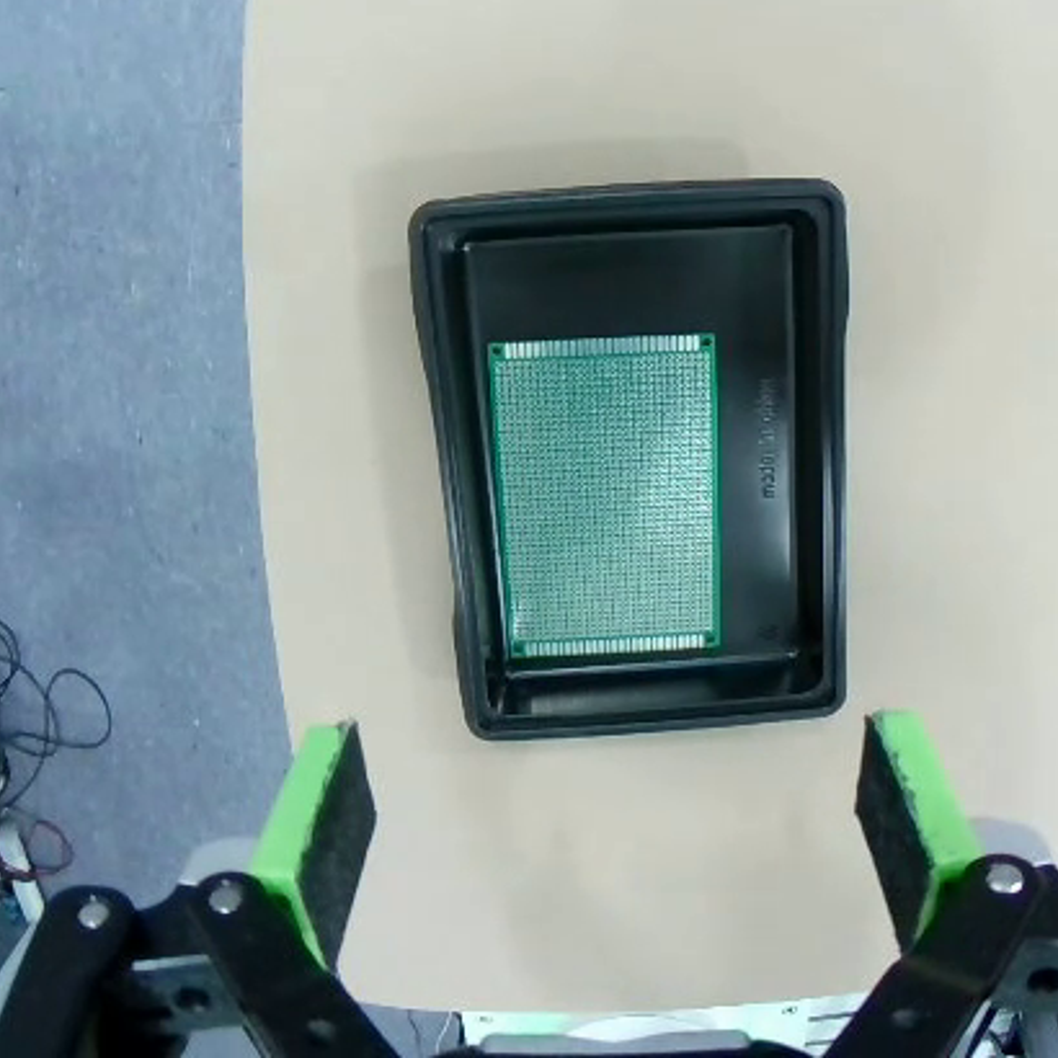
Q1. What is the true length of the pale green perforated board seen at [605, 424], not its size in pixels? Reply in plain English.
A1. Roughly 0.12 metres.

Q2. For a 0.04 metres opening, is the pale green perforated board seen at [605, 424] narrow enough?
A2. no

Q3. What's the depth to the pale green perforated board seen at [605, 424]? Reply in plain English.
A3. Estimated at 0.33 metres.

